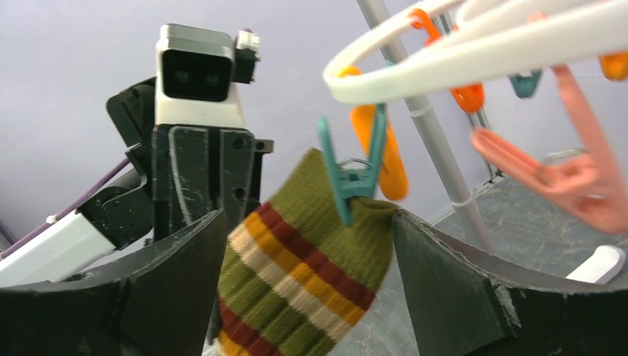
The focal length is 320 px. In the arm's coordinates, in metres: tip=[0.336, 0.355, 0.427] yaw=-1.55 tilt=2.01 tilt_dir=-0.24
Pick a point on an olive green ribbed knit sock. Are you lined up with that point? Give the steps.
Olive green ribbed knit sock: pixel (296, 274)
Where the gripper would land if lowered straight down: (319, 231)
Error right in the image ≈ -0.019 m
Error up in the image ≈ -0.006 m
Image right, in the arm's axes = (cos(yaw), sin(yaw)) = (cos(-1.55), sin(-1.55)) = (0.021, -1.000)
Image up, in the arm's axes = (-sin(yaw), cos(yaw)) = (1.000, 0.021)
Move = error right * image right + error up * image up = -0.019 * (0.021, -1.000) + (-0.006) * (1.000, 0.021) = (-0.006, 0.019) m
Target = tip + move = (0.336, 0.355) + (-0.006, 0.019) = (0.330, 0.374) m
Length of the move = sqrt((-0.006)^2 + 0.019^2) = 0.01992 m
Lined up (within 0.02 m)? 0.01992 < 0.02, so yes
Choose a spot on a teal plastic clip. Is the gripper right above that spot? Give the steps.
Teal plastic clip: pixel (348, 182)
Where the gripper would land if lowered straight down: (319, 231)
Error right in the image ≈ 0.024 m
Error up in the image ≈ 0.001 m
Image right, in the arm's axes = (cos(yaw), sin(yaw)) = (cos(-1.55), sin(-1.55)) = (0.021, -1.000)
Image up, in the arm's axes = (-sin(yaw), cos(yaw)) = (1.000, 0.021)
Move = error right * image right + error up * image up = 0.024 * (0.021, -1.000) + 0.001 * (1.000, 0.021) = (0.002, -0.024) m
Target = tip + move = (0.336, 0.355) + (0.002, -0.024) = (0.338, 0.331) m
Length of the move = sqrt(0.002^2 + (-0.024)^2) = 0.024 m
Lined up (within 0.02 m)? 0.024 >= 0.02, so no
